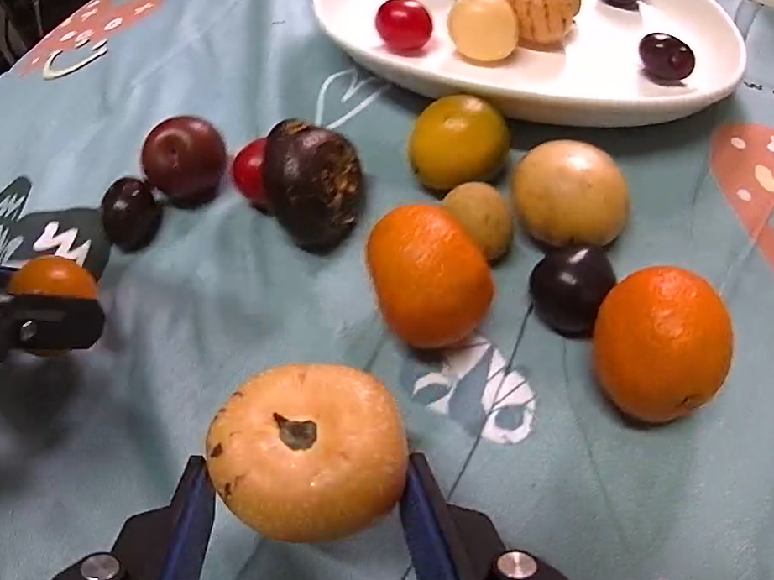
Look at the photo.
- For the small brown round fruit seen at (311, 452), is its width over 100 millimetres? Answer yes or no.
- No.
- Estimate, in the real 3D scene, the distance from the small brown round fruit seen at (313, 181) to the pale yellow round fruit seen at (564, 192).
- About 88 millimetres apart.
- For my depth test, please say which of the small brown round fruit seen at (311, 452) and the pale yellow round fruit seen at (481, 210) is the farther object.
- The pale yellow round fruit.
